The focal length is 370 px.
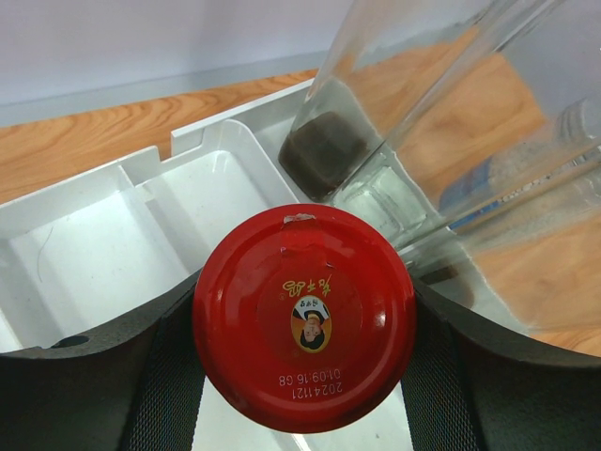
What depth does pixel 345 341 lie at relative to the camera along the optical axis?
9.9cm

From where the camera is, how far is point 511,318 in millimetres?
259

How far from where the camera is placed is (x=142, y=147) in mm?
253

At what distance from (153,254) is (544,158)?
8.87 inches

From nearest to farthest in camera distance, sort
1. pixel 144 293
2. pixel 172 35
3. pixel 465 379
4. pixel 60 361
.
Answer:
1. pixel 60 361
2. pixel 465 379
3. pixel 144 293
4. pixel 172 35

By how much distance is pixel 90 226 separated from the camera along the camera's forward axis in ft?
0.726

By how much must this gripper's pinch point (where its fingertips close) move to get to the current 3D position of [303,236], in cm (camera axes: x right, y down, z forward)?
(0.0, -1.8, -4.6)

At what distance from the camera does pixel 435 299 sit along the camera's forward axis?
108mm

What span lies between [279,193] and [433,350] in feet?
0.550

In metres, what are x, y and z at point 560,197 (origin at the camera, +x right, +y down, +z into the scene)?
(0.135, -0.016, 0.193)

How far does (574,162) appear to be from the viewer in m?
0.179

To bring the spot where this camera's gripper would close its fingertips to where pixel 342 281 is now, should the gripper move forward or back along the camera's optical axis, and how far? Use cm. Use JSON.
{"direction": "back", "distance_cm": 4.7}

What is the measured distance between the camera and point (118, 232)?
22.5 centimetres

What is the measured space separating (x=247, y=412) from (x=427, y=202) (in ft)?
0.655

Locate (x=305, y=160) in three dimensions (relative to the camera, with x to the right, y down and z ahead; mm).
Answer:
(-1, -47, 252)

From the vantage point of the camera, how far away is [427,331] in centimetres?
10.3

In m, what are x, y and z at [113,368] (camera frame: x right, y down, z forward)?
(-0.036, 0.026, 0.068)

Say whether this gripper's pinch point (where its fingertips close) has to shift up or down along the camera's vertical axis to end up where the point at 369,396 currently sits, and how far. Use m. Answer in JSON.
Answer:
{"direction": "down", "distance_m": 0.024}

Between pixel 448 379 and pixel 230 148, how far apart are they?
21.6 centimetres

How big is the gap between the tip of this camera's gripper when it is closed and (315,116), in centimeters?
11.5

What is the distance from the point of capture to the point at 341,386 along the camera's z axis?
0.095 m

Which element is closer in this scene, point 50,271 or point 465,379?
point 465,379

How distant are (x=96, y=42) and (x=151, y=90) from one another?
53 millimetres

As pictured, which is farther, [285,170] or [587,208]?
[285,170]

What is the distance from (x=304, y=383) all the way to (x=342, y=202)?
193 millimetres

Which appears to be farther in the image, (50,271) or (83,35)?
(83,35)

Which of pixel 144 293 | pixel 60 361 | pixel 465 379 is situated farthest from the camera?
pixel 144 293
